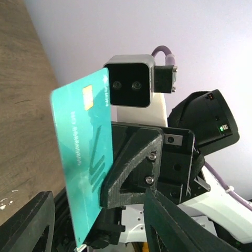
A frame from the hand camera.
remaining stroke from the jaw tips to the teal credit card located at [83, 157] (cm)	1.5
